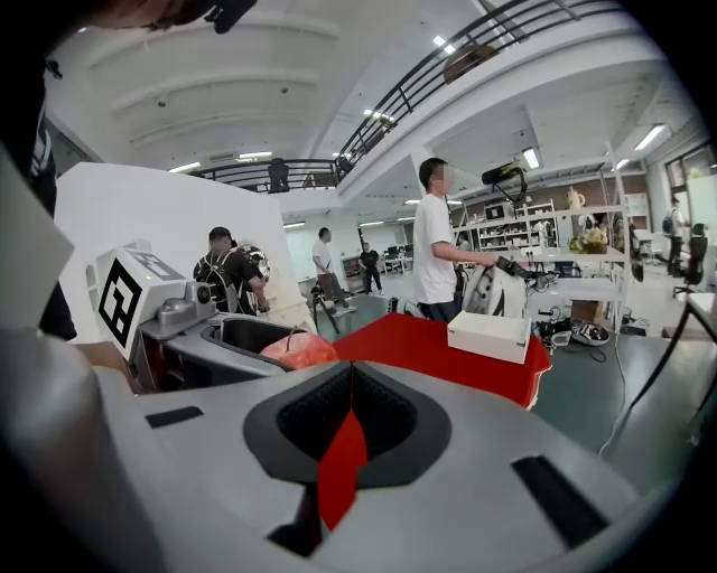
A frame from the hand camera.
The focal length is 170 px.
Operator: For the surface at (396, 176) and the surface at (438, 312), how much farther from the camera is the first, in centimeters? Leave out the unit.
Robot: 196
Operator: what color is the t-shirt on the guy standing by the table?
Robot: white
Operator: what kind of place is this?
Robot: it's a big indoor workshop or lab with a high ceiling and a railed upper level.
Operator: How far is the surface at (372, 141) to the spot near (297, 350), in centimeters? Leave out the unit.
Robot: 402
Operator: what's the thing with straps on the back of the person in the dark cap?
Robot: a backpack
Operator: Give me the difference in range between the surface at (372, 141) and the spot near (297, 350), the first being farther. (in centimeters) Leave out the unit.
Robot: 274
Operator: Has the surface at (340, 256) got more than 900 cm of space between it and the camera? Yes or no?
Robot: No.
